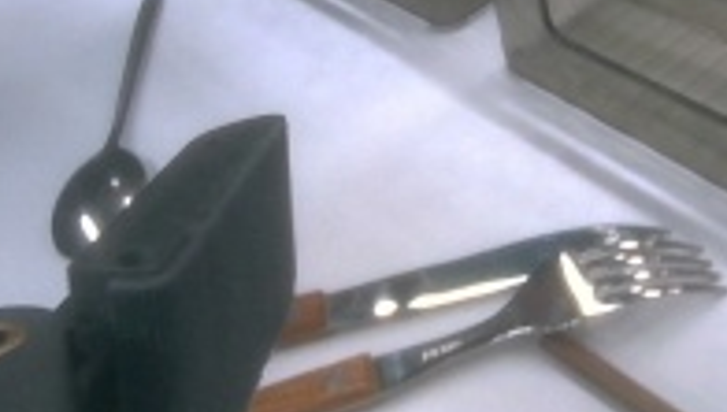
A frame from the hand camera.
Input: Give me the depth of the surface at (146, 172). Use a full sentence.
Output: The photo places the surface at (146, 172) at a depth of 12.8 inches.
Input: Along the viewing direction, how far away is the surface at (539, 146)? Use a full sentence.
Output: By my estimate, the surface at (539, 146) is 11.3 inches from the camera.
Input: Is the surface at (517, 306) nearer the camera than the surface at (406, 206) is?
Output: Yes
Input: Which would the camera see as farther away: the surface at (624, 206) or the surface at (639, 343)? Use a full sentence.
Output: Between the surface at (624, 206) and the surface at (639, 343), the one lying at greater depth is the surface at (624, 206).
